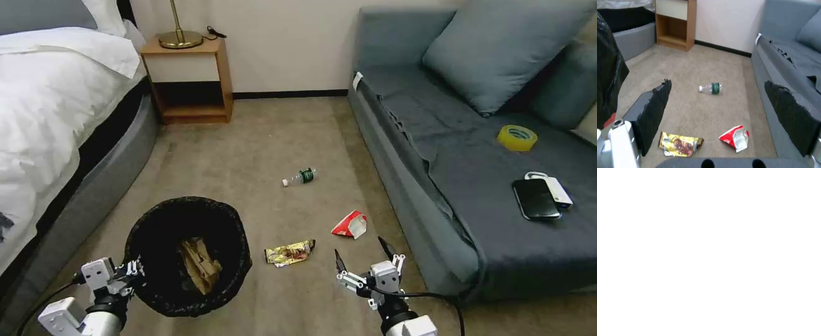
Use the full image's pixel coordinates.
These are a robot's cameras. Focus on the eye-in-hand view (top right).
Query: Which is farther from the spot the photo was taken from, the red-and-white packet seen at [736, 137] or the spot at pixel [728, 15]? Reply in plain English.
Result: The spot at pixel [728, 15] is the more distant one.
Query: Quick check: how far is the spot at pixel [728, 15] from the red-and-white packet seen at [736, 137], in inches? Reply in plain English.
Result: Close to 49.3 in.
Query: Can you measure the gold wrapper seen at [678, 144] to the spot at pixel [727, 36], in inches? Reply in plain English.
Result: It's about 51.6 in.
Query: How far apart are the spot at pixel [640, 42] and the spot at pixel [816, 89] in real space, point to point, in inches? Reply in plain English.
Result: Roughly 53.0 in in a straight line.
